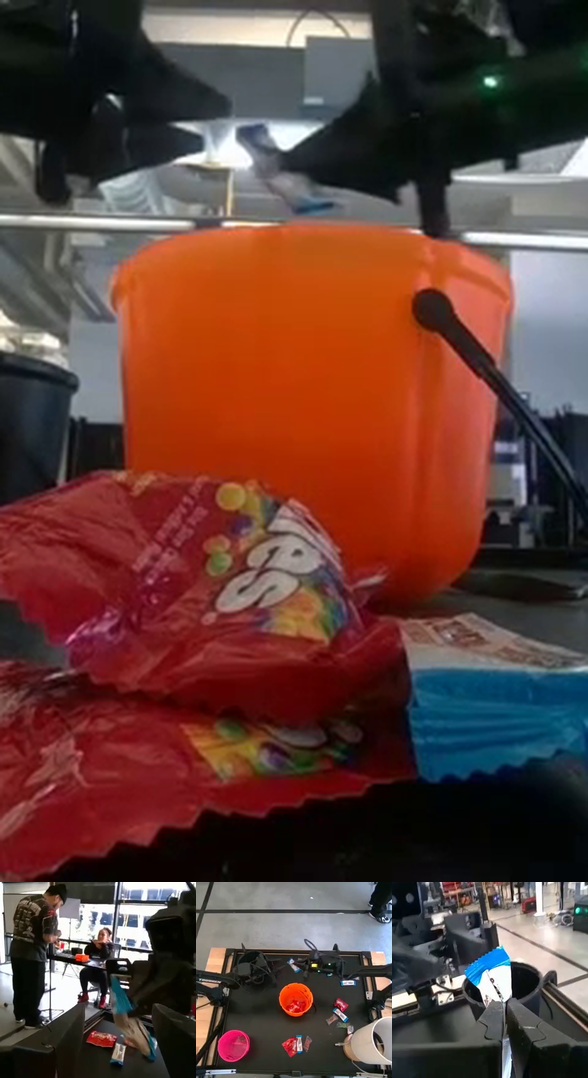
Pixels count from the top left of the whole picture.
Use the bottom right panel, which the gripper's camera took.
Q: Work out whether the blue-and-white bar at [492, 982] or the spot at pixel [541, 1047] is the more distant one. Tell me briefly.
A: The blue-and-white bar at [492, 982], by depth.
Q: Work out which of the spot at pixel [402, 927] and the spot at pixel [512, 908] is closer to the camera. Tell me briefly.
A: The spot at pixel [402, 927] is nearer the lens.
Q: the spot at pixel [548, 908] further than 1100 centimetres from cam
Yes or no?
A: no
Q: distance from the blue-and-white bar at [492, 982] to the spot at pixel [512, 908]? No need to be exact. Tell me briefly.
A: I'd say 640 centimetres.
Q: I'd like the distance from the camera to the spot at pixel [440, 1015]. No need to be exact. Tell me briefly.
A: About 54 centimetres.
